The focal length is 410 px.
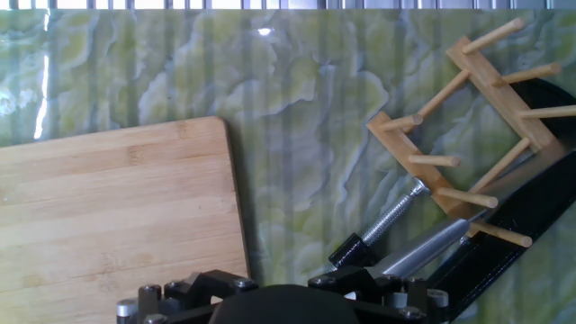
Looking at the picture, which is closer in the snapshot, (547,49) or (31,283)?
(31,283)

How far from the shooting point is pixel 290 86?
428mm

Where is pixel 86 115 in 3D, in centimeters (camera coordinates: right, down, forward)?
(-21.1, -4.4, 42.4)

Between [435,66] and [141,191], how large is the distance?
329 mm

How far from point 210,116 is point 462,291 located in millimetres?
312

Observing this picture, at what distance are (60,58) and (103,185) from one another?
14.2 centimetres

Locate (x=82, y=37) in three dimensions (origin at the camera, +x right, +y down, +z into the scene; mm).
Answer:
(-216, -125, 424)

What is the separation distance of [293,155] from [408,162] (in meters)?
0.12

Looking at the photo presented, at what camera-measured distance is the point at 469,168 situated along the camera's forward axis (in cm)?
43.0

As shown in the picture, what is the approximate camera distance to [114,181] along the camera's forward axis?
407 mm

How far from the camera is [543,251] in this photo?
0.43 meters

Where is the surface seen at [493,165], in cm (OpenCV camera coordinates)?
(21.4, 0.7, 43.0)

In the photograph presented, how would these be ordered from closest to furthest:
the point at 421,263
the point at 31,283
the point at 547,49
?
the point at 421,263
the point at 31,283
the point at 547,49

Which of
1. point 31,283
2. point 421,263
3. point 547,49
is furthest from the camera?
point 547,49

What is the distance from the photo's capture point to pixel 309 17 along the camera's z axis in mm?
429

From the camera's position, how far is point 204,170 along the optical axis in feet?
1.34

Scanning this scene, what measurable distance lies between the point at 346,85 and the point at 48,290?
1.199 feet

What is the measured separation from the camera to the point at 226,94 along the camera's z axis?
42.7 cm

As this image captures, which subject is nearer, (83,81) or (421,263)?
(421,263)

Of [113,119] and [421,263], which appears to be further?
[113,119]

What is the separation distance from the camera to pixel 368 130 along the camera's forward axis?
430 millimetres

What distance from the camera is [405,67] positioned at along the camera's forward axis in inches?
16.93

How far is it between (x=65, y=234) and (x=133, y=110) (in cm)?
14.1
